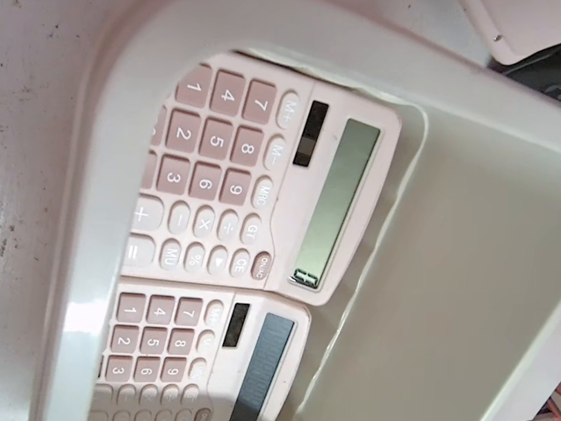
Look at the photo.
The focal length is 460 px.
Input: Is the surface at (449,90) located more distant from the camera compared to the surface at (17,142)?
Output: no
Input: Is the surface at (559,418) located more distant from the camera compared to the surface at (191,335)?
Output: yes
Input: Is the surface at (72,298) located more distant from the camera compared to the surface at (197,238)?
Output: no
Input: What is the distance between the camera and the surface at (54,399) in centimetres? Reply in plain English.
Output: The estimated depth of the surface at (54,399) from the camera is 10.7 cm.
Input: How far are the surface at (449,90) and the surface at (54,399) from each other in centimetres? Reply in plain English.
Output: From the surface at (449,90) to the surface at (54,399) it is 12.1 cm.
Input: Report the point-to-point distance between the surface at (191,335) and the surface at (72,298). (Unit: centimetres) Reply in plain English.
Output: Measured point to point, the surface at (191,335) and the surface at (72,298) are 19.0 cm apart.
